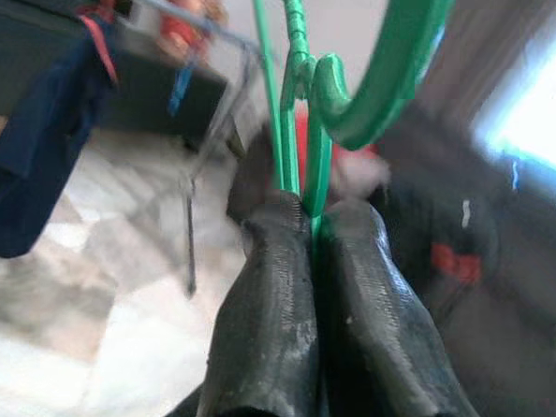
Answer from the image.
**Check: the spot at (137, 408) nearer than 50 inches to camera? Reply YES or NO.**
YES

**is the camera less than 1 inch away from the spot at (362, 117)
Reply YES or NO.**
NO

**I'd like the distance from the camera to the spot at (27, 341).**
34.2 inches

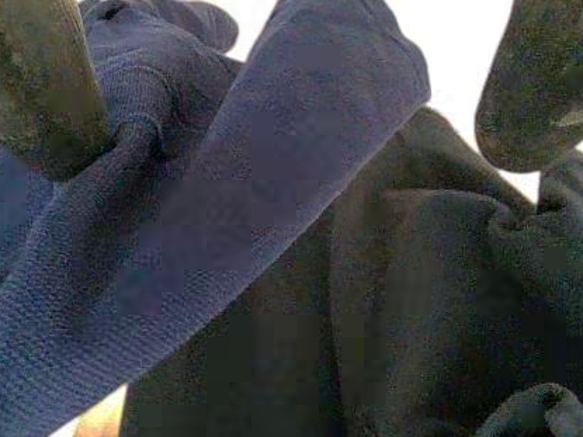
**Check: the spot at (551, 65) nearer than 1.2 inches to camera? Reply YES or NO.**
NO

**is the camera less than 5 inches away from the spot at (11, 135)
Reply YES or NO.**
YES

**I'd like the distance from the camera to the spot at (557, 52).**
3.0 inches

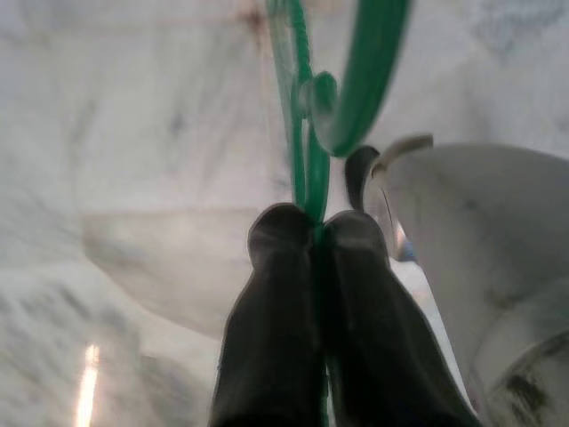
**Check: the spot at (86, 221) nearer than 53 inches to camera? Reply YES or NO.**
YES

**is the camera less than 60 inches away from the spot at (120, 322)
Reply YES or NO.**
YES

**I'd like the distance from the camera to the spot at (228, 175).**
24.8 inches

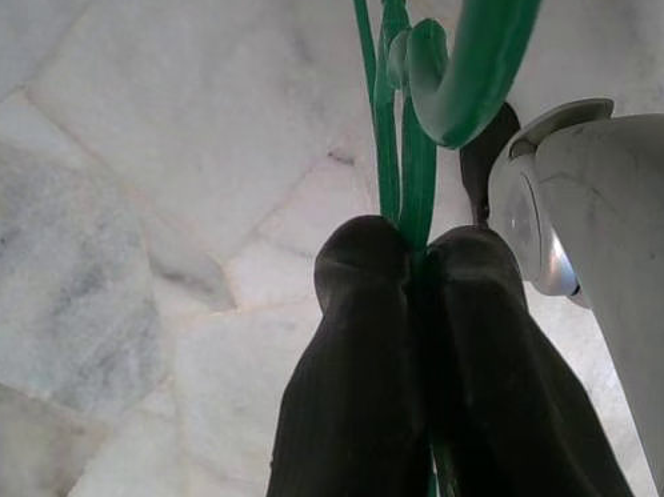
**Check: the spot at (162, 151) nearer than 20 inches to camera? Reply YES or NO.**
NO

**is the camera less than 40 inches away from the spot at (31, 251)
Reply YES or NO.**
YES

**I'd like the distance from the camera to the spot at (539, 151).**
11.1 inches

